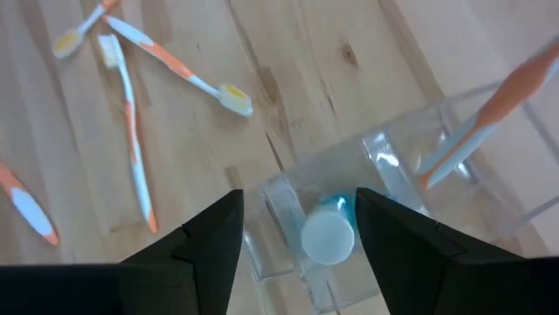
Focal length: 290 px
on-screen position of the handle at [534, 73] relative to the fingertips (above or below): above
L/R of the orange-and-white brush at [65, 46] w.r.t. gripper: left
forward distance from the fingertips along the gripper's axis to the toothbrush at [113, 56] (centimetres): 17.9
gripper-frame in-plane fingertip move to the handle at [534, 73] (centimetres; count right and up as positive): 9.2, 4.7
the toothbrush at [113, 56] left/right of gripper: left
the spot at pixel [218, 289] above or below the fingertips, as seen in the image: below
